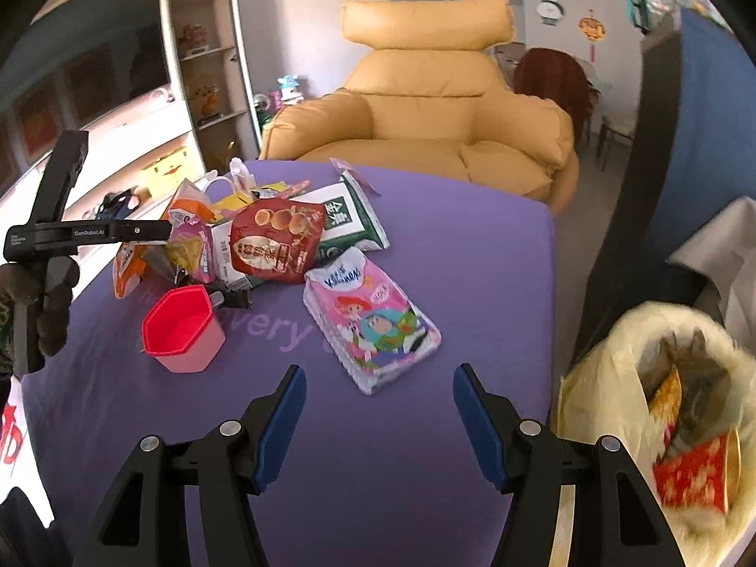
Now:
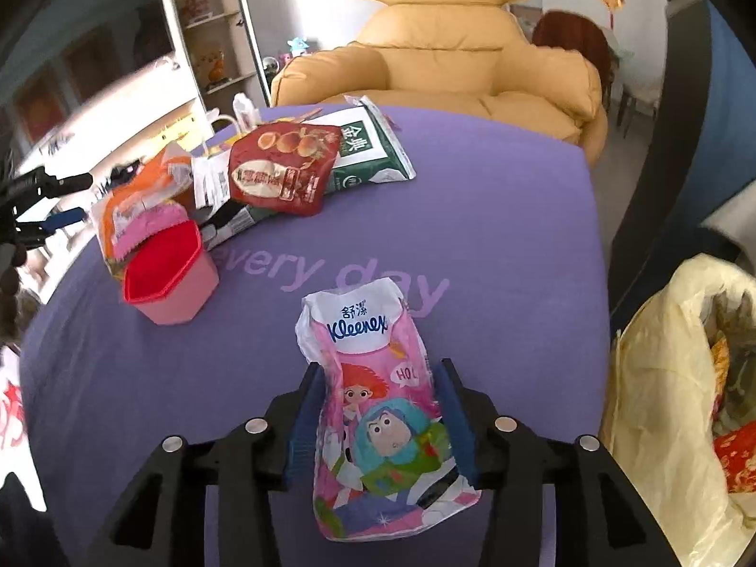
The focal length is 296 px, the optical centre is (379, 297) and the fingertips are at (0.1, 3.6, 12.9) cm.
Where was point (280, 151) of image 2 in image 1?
[274, 228]
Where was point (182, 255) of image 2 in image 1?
[196, 318]
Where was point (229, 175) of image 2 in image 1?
[231, 246]
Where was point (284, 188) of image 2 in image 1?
[278, 261]
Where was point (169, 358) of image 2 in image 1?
[183, 401]
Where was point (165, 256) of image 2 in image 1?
[181, 316]
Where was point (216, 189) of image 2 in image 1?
[219, 256]
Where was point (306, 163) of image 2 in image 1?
[296, 240]
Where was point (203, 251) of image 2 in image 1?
[213, 315]
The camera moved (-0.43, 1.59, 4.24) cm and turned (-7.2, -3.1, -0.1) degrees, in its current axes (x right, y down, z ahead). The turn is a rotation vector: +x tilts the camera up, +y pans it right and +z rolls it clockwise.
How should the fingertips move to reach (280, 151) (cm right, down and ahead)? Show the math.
Match in image 1: (274, 228)
Lens distortion: too large to triangulate
Estimated depth ≈ 17.8 cm
Right of the camera ≈ -6.8 cm
Down from the camera ≈ -10.0 cm
Offset = (right, down, depth) − fingertips = (-6.8, -10.0, 17.8) − (0.1, 3.6, 12.9) = (-6.9, -13.6, 4.9) cm
Would closing now pinch that exact spot? no
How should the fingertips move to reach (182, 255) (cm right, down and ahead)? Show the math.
Match in image 1: (196, 318)
Lens distortion: too large to triangulate
Estimated depth ≈ 15.9 cm
Right of the camera ≈ -12.8 cm
Down from the camera ≈ -2.7 cm
Offset = (right, down, depth) − fingertips = (-12.8, -2.7, 15.9) − (0.1, 3.6, 12.9) = (-12.9, -6.3, 3.0) cm
Would closing now pinch that exact spot? no
